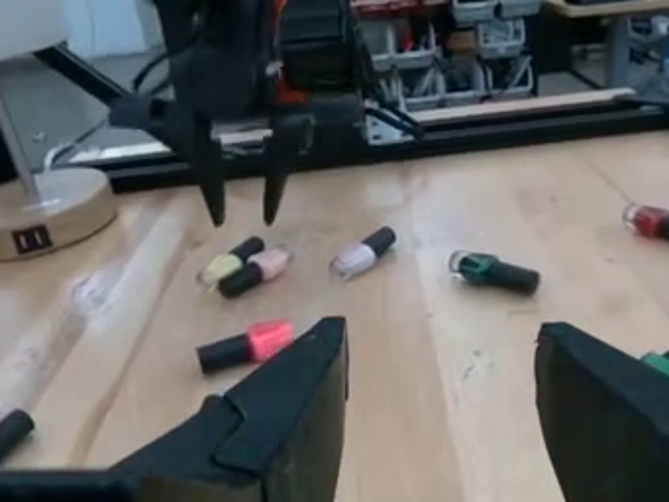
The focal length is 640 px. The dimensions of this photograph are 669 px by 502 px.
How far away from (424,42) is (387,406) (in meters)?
2.14

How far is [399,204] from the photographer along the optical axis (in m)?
0.57

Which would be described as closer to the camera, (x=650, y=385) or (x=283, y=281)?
(x=650, y=385)

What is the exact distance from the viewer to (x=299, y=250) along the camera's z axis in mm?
517

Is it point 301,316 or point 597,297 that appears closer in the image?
point 597,297

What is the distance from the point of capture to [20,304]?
50.0 centimetres

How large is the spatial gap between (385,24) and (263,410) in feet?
7.77

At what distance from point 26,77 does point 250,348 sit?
388 millimetres

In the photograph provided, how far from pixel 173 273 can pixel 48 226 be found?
14.3 cm

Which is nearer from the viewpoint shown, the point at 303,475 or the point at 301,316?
the point at 303,475

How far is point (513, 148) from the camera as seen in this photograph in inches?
26.31

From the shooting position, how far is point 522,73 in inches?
88.07

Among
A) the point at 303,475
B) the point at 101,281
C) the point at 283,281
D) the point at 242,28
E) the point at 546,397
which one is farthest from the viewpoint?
the point at 101,281

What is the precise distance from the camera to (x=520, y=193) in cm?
55.7

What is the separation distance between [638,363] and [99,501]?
0.07 meters

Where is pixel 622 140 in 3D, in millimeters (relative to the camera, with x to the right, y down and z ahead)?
(306, -117, 649)

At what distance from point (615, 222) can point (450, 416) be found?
0.25m

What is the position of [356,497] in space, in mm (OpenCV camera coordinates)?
(10, 109, 284)

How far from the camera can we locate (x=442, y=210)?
0.55 metres

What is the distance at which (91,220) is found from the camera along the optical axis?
60.0cm

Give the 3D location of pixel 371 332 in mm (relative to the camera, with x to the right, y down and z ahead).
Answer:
(24, 51, 398)

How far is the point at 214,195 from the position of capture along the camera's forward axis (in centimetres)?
48.7

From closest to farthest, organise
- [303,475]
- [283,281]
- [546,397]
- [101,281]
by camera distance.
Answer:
[303,475] < [546,397] < [283,281] < [101,281]
